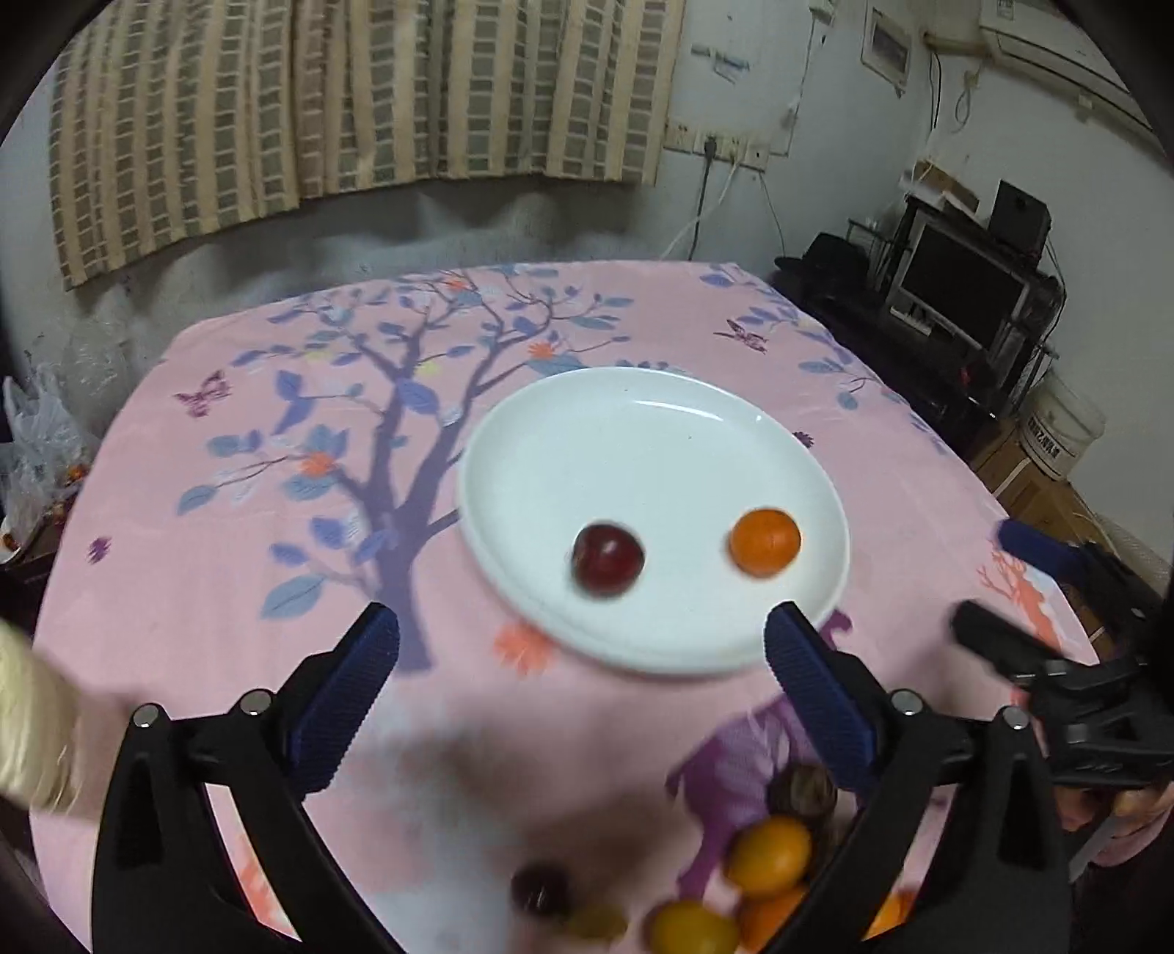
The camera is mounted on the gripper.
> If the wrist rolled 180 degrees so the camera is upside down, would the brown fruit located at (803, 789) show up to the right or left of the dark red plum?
left
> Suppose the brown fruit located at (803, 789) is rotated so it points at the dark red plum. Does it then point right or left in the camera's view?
left
